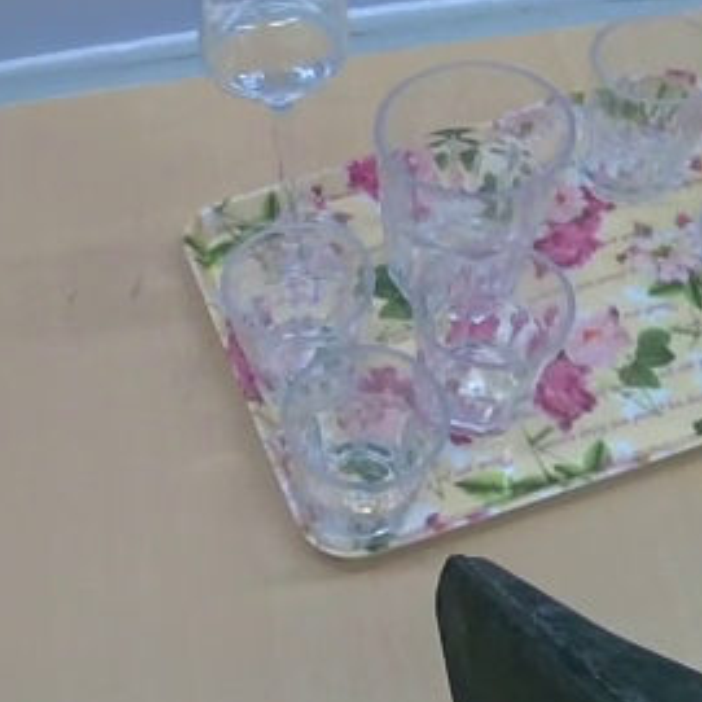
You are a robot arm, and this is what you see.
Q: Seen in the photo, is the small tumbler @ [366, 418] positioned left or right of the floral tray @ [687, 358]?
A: left
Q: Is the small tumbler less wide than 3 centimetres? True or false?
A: false
